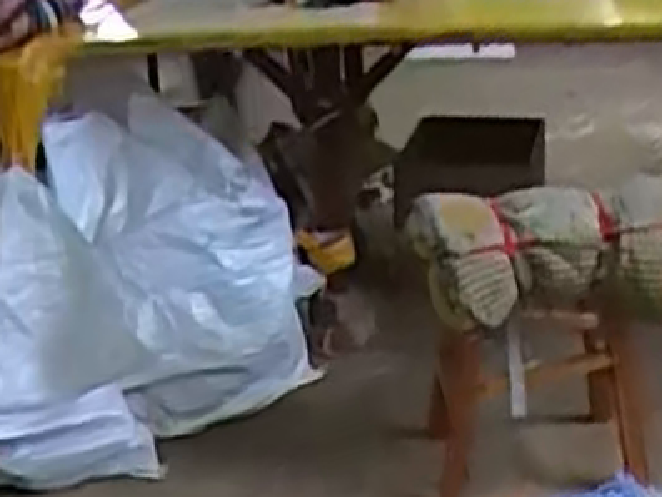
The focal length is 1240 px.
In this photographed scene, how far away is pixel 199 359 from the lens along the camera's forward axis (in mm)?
2093

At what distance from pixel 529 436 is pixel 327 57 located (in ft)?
2.475

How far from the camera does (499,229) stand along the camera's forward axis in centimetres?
170.6

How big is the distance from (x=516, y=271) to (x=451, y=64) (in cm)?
122.6

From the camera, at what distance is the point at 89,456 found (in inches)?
76.92

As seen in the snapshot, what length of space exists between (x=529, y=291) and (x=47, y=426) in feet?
2.504

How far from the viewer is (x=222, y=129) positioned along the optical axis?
2.391 m

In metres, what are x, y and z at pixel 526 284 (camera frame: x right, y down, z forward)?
(0.283, 0.052, 1.797)

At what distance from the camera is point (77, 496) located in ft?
6.370

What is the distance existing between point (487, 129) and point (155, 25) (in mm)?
847

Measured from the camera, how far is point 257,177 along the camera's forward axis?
2.136 m

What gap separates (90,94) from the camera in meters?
1.930

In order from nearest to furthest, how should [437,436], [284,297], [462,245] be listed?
[462,245], [437,436], [284,297]

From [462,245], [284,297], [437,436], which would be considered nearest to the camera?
[462,245]

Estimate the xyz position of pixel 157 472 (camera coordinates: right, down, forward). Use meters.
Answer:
(-0.278, 0.360, 1.989)

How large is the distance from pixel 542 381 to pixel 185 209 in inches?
25.45

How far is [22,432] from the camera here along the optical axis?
1.910m

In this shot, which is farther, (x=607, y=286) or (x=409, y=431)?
(x=409, y=431)

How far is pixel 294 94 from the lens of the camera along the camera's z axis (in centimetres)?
241.7

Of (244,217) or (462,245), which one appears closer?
(462,245)

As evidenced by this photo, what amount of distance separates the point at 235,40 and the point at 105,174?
1.002 ft

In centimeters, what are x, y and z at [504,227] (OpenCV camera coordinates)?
(23.9, -2.9, 170.7)

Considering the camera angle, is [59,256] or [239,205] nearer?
[59,256]
